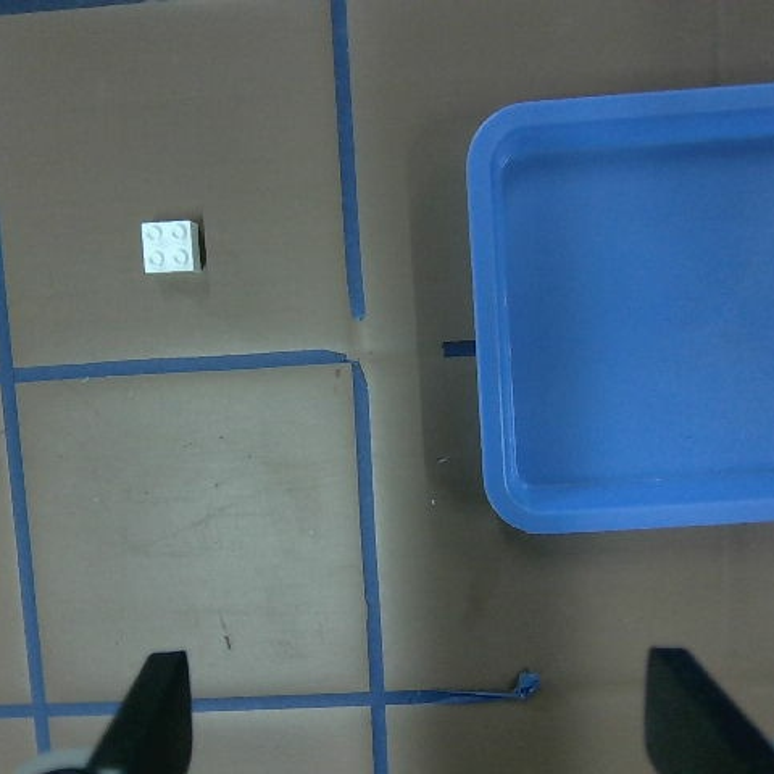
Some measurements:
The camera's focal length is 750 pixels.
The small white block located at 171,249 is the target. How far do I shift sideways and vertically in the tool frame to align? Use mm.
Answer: left by 138 mm, up by 111 mm
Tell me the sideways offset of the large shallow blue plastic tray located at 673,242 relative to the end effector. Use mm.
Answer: right by 183 mm
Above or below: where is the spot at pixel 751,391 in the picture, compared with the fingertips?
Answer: above
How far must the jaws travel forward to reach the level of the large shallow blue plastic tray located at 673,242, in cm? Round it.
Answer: 34 cm
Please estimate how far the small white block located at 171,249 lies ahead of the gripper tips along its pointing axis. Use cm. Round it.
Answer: 33 cm
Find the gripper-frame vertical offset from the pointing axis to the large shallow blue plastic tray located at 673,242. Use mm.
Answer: up by 115 mm
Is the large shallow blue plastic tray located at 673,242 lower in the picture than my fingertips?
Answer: no
